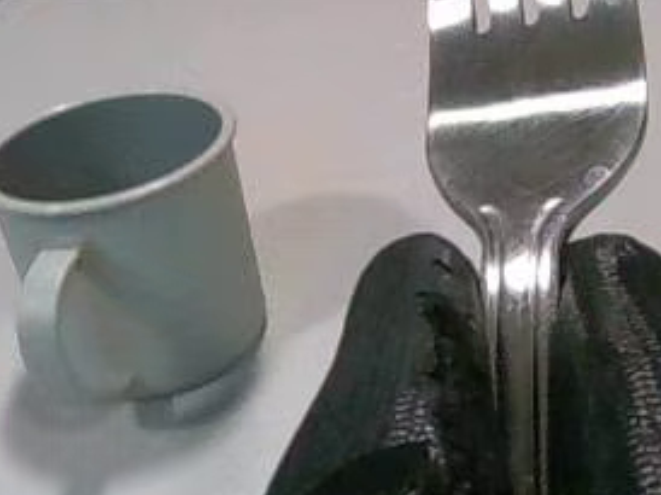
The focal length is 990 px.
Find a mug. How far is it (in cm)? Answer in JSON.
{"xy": [141, 290], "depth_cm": 30.0}
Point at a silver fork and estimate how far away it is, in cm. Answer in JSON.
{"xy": [539, 102], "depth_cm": 11.5}
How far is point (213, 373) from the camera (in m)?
0.33
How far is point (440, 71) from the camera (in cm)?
11.9
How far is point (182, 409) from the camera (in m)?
0.33
